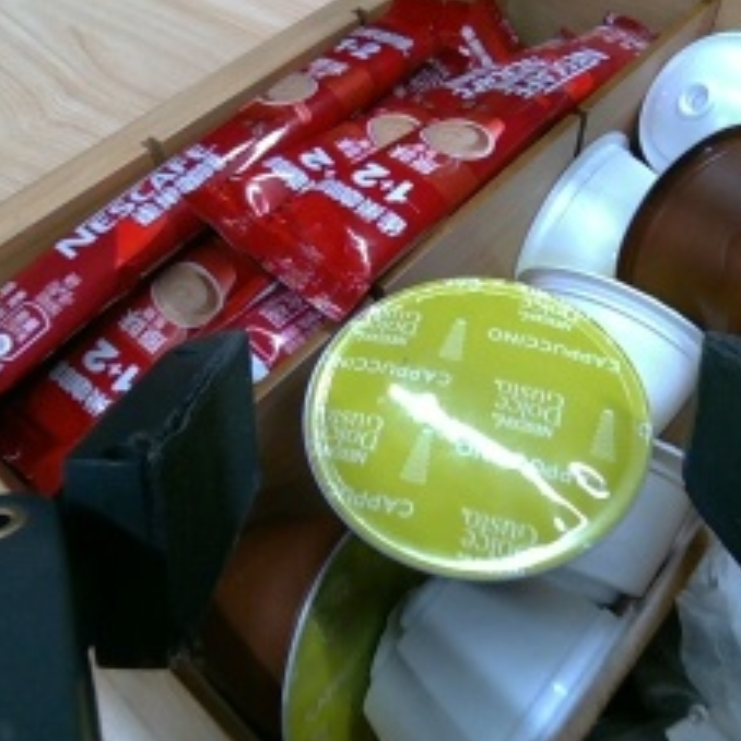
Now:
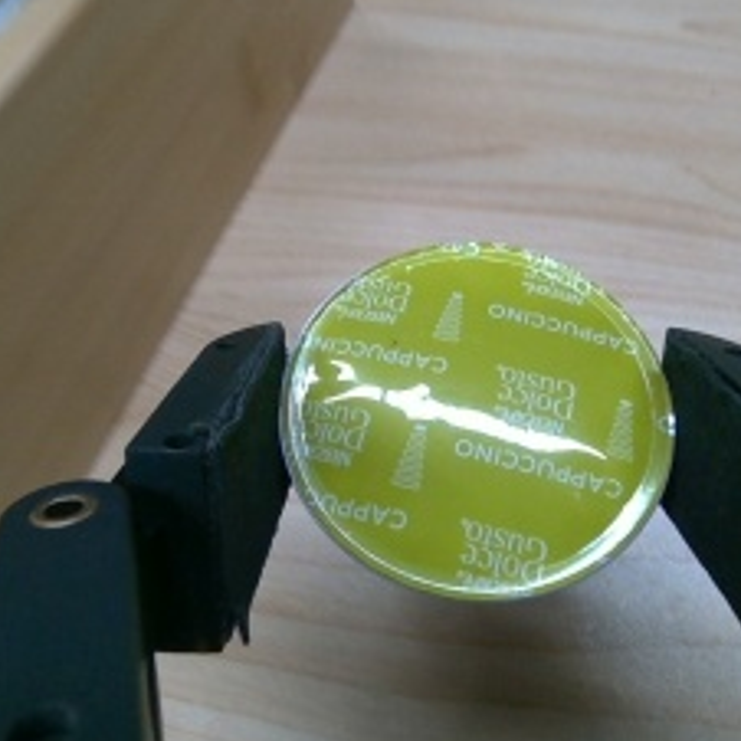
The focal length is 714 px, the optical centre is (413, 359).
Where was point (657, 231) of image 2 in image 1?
out of view
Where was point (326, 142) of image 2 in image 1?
out of view
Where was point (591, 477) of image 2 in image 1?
moved
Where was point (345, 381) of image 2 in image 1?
moved
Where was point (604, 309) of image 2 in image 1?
moved
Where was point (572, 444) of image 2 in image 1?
moved
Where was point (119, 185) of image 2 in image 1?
out of view
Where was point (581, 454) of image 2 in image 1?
moved
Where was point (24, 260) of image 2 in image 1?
out of view
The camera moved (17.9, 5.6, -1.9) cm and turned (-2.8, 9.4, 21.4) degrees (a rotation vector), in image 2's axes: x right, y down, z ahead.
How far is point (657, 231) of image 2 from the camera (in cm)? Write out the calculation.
Match in image 1: out of view, so can't triangulate
Depth: about 18.3 cm
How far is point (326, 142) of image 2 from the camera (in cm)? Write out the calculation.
Match in image 1: out of view, so can't triangulate
Depth: about 21.0 cm
